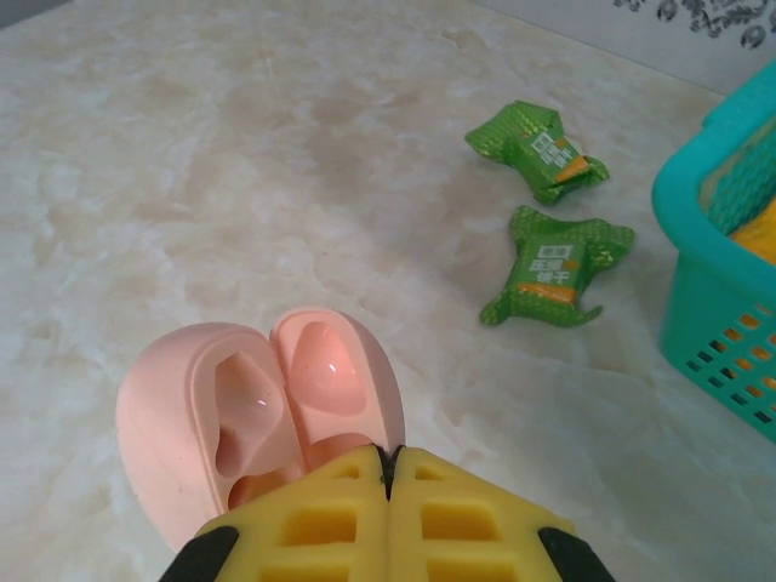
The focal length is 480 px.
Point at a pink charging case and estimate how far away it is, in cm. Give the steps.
Location: (230, 412)
Opposite edges: (123, 465), (379, 345)
Apparent span = √((379 − 123)² + (465 − 345)²) = 283 px
Physical span ≈ 5.1 cm
Distance = focal length × physical span ÷ apparent span = 480 × 5.1 ÷ 283 = 8.7 cm
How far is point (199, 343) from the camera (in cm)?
8.4
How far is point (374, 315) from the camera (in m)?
0.260
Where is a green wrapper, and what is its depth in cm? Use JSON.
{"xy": [524, 138], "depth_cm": 30.6}
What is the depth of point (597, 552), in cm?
19.3
